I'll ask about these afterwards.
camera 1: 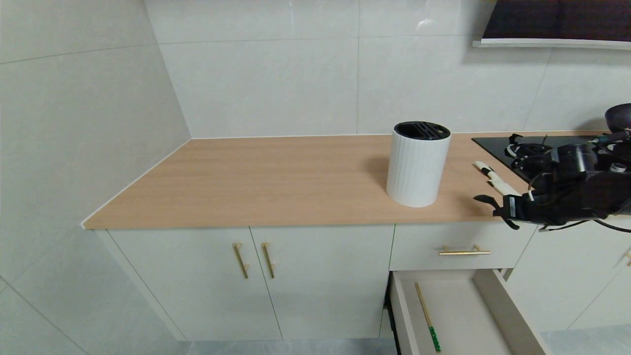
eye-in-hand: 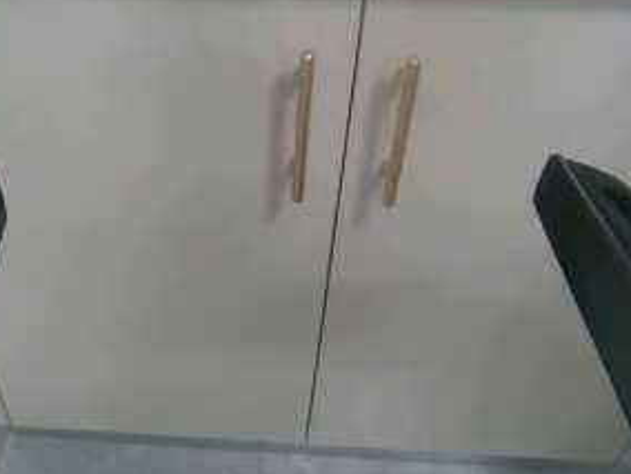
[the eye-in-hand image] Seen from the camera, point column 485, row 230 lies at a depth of 0.672 m.
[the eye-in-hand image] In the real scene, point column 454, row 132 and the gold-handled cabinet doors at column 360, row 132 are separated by 0.074 m, point to point.
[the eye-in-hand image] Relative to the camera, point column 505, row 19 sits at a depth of 0.525 m.
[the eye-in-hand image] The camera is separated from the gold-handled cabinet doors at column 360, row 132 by 0.594 m.
